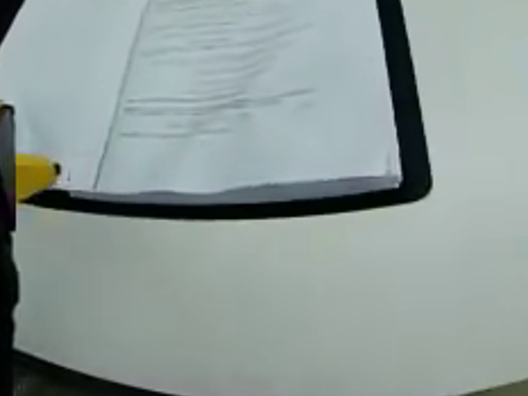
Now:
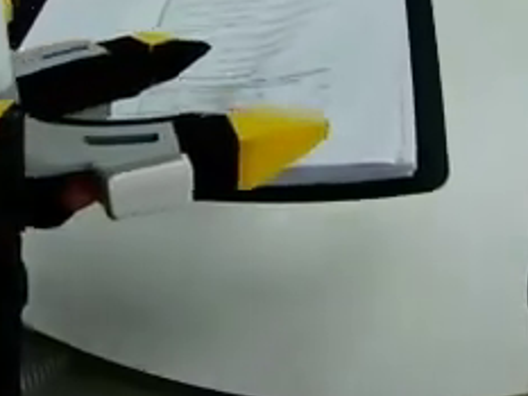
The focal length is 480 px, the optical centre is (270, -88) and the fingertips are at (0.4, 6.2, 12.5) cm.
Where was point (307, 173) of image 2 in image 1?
[293, 188]
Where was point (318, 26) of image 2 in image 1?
[296, 47]
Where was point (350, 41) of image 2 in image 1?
[329, 62]
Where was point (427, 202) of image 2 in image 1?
[410, 212]
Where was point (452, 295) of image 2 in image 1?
[443, 297]
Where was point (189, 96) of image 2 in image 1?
[170, 117]
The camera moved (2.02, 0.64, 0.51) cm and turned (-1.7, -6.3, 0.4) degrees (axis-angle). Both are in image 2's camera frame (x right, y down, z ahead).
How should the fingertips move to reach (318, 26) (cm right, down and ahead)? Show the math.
In image 1: (296, 47)
Lens distortion: small
Without the rotation = (296, 47) rotated by (1.7, 6.3, -0.4) degrees = (350, 33)
Parallax in x = 350 - 318 = 32 px
Pixels from centre = 350 - 270 = 80 px
Depth = (focal length * move right - pixels from centre * move ahead) / parallax = (480 * 2.02 - 80 * 0.51) / 32 = (969.6 - 40.8) / 32 = 928.8 / 32 = 29.0 cm
Right of the camera = (x - centre x) * depth / focal length = (318 - 270) * 29.0 / 480 = 2.9 cm
Down from the camera = (y - centre y) * depth / focal length = (26 - (-88)) * 29.0 / 480 = 6.9 cm
Offset = (right, down, depth) - fingertips = (2.9, 6.9, 29.0) - (0.4, 6.2, 12.5) = (2.5, 0.7, 16.5) cm
If I closed now, would that point be between the fingertips? no
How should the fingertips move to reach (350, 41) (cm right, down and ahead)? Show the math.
In image 1: (329, 62)
Lens distortion: small
Without the rotation = (329, 62) rotated by (1.7, 6.3, -0.4) degrees = (384, 49)
Parallax in x = 384 - 350 = 34 px
Pixels from centre = 384 - 270 = 114 px
Depth = (focal length * move right - pixels from centre * move ahead) / parallax = (480 * 2.02 - 114 * 0.51) / 34 = (969.6 - 58.14) / 34 = 911.46 / 34 = 26.8 cm
Right of the camera ≈ 4.6 cm
Down from the camera ≈ 7.5 cm
Offset = (right, down, depth) - fingertips = (4.6, 7.5, 26.8) - (0.4, 6.2, 12.5) = (4.2, 1.3, 14.3) cm
If I closed now, would that point be between the fingertips? no
